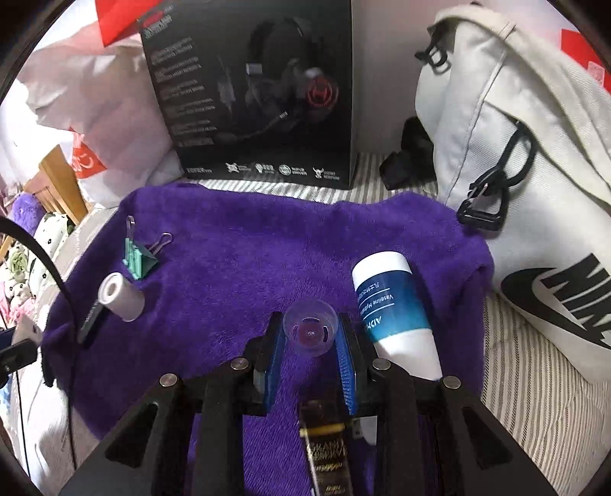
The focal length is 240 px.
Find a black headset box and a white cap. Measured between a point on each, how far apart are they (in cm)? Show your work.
Black headset box: pixel (253, 81), depth ~ 15.3 cm
White cap: pixel (380, 262), depth ~ 12.5 cm
Gap in the image plane ~ 17.5 cm
Depth gap = 15.3 - 12.5 = 2.8 cm
Total distance = sqrt(gap in the image plane**2 + depth gap**2) = sqrt(17.5**2 + 2.8**2) = 17.7 cm
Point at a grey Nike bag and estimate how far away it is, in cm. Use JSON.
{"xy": [484, 116], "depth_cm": 8.2}
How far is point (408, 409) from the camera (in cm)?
5.5
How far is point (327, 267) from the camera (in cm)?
16.4
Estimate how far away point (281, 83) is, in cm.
15.1
